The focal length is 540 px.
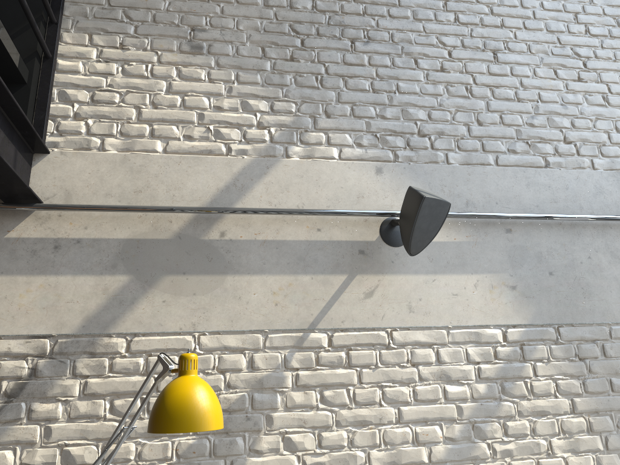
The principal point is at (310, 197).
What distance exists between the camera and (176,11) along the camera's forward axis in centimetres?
267

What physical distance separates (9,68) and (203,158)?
850 millimetres

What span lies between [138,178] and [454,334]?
1.55m

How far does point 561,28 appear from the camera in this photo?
3084 mm

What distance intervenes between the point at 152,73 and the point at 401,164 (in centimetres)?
126

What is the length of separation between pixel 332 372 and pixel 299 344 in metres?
0.18

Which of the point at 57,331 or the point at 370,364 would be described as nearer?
the point at 57,331

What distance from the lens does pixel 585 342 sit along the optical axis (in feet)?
8.13

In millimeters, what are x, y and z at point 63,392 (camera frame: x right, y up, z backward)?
(-929, -734, -2018)

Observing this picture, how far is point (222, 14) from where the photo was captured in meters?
2.70

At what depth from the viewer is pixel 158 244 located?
2264 mm

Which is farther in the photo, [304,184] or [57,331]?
[304,184]

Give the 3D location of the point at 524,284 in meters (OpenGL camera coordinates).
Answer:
(1.01, -0.41, -2.51)

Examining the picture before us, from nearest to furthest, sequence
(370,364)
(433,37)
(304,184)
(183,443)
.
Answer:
1. (183,443)
2. (370,364)
3. (304,184)
4. (433,37)

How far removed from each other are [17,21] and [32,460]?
70.8 inches

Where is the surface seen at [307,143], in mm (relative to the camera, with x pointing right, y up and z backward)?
(-10, 257, -2551)

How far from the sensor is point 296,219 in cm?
241

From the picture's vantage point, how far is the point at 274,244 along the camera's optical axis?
235cm

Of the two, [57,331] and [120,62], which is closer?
[57,331]

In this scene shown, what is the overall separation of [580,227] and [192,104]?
1995 mm

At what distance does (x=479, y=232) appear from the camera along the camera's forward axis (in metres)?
2.56

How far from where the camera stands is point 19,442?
1.94 meters

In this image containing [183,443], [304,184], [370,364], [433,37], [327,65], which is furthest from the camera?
[433,37]
